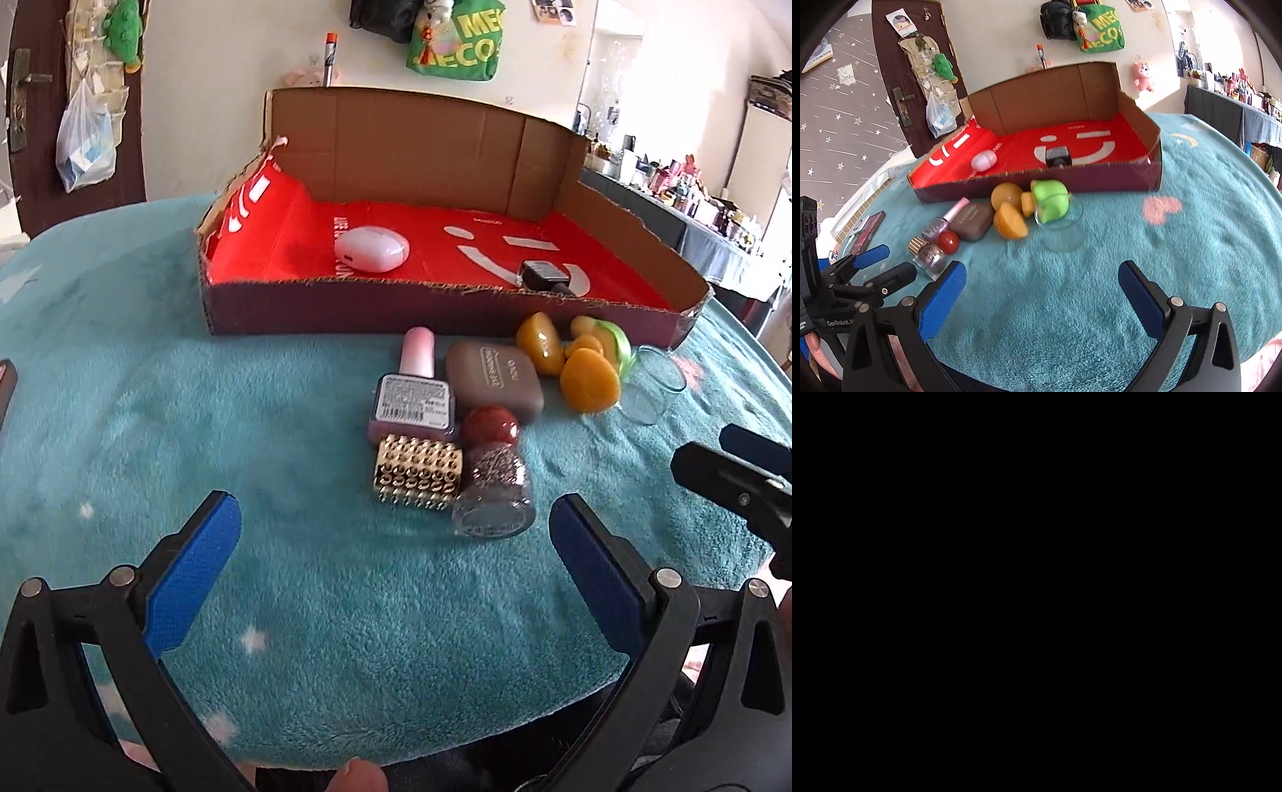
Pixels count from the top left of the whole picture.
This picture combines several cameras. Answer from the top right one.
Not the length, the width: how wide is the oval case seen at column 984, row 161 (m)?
The oval case seen at column 984, row 161: about 0.046 meters.

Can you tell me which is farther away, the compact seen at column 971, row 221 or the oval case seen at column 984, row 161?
The oval case is further.

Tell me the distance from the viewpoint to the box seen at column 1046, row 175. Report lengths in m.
About 0.182 meters.

